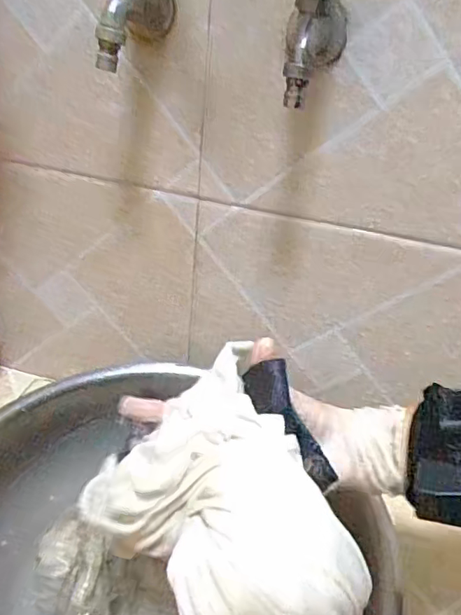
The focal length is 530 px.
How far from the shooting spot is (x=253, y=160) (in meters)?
0.46

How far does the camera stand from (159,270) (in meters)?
0.54

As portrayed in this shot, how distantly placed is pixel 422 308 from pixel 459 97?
0.18 metres

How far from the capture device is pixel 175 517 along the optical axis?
29.0 cm

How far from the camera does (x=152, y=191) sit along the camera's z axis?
0.49 meters

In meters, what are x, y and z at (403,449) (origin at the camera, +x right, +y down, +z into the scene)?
(0.108, 0.087, 0.328)

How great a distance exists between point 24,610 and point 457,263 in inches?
17.06

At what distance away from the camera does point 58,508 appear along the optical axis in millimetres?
460

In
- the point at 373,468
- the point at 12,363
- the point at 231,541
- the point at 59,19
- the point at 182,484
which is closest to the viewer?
the point at 231,541

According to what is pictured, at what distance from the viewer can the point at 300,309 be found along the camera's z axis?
0.52m

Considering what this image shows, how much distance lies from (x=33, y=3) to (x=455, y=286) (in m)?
0.44

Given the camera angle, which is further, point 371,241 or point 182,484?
point 371,241

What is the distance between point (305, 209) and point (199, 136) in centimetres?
11.4

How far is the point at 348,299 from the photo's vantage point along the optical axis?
498mm

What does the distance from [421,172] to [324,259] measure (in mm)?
114

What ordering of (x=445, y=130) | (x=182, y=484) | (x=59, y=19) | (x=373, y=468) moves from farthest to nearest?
(x=59, y=19) → (x=445, y=130) → (x=373, y=468) → (x=182, y=484)

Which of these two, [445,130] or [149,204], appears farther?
[149,204]

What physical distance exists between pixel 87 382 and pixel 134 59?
0.976 feet

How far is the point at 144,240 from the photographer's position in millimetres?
527

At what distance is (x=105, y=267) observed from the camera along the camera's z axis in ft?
1.82

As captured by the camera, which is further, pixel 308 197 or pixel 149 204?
pixel 149 204

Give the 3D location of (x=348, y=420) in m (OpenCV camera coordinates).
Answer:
(0.079, 0.076, 0.356)

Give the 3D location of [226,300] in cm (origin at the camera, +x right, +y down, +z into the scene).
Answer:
(-0.4, -0.7, 53.6)
